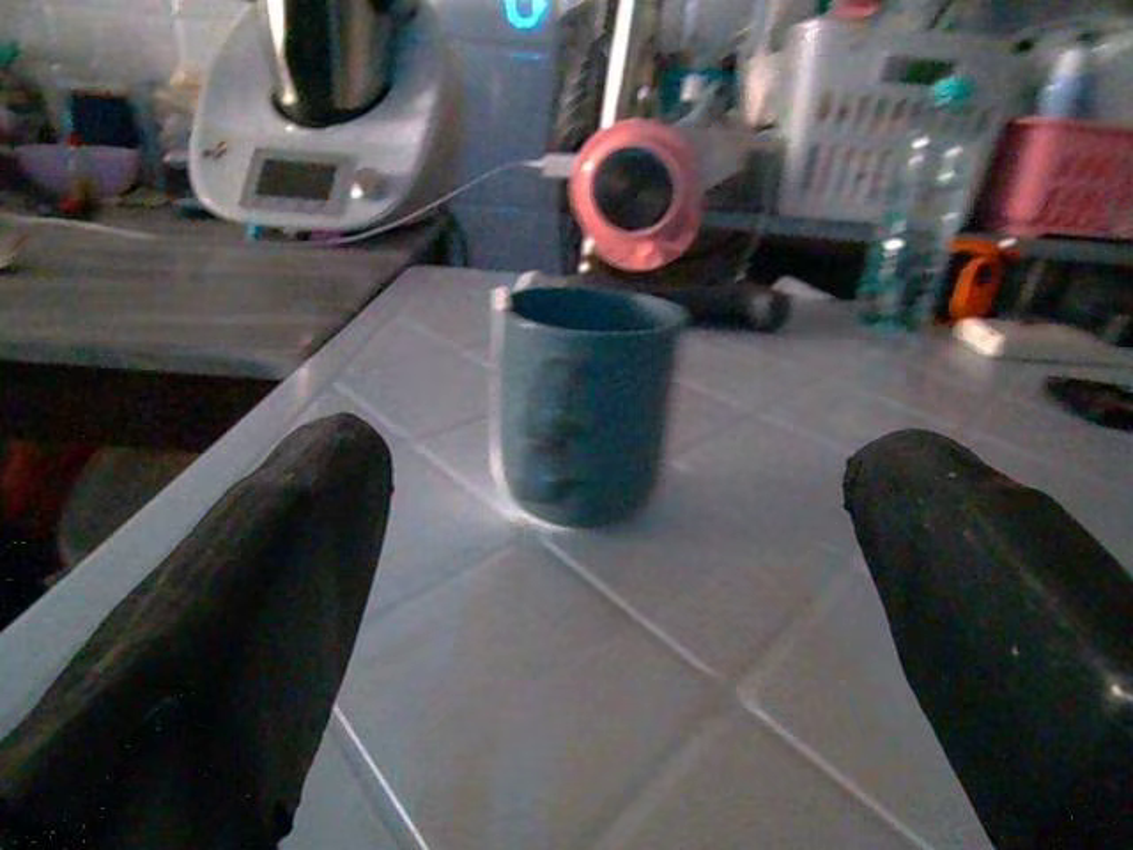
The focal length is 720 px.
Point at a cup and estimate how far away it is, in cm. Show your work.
Position in the image: (583, 404)
Edges: (499, 391), (666, 421)
Size in the image = √((666 - 499)² + (421 - 391)²) = 170 px
Real size ≈ 7.2 cm
Depth = focal length · real size / size in the image = 720 · 7.2 / 170 = 30.5 cm
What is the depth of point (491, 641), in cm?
27.5
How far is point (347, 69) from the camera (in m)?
0.836
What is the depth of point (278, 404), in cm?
44.0
